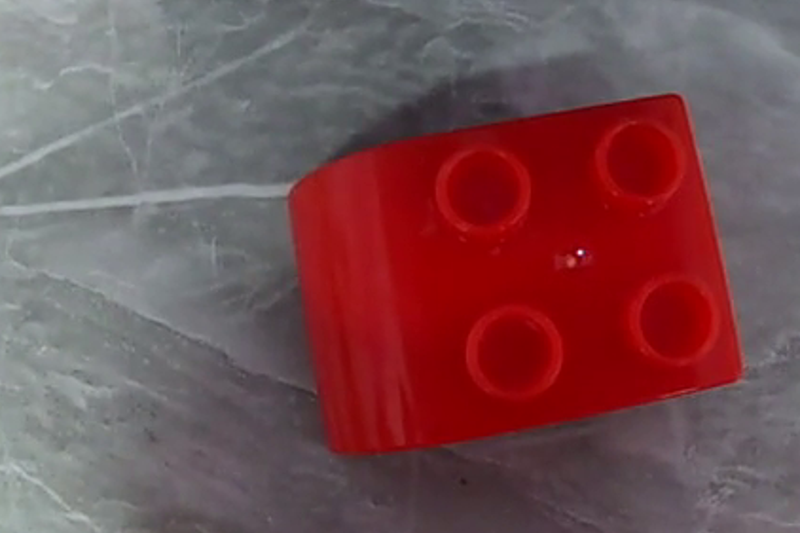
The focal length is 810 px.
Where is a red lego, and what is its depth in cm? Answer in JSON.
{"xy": [509, 277], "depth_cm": 7.9}
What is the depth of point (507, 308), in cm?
7.6
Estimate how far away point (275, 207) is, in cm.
10.2
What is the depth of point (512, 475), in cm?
9.7
